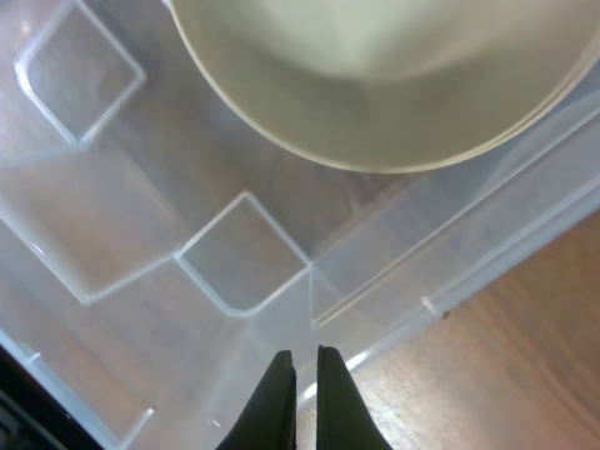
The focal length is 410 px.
| true distance the surface at (476, 225) to the surface at (41, 139) | 31 cm |
| the surface at (141, 155) to the surface at (14, 369) dist | 22 cm |
| depth at the surface at (476, 225) | 27 cm |
| the surface at (143, 121) to the surface at (121, 98) straight line | 2 cm |
| the surface at (105, 291) distance from viewpoint | 32 cm |
| the surface at (143, 121) distance from lens | 28 cm |
| larger camera distance the surface at (14, 369) or the surface at (141, 155) | The surface at (14, 369) |
| the surface at (121, 98) depth from viewpoint | 28 cm |
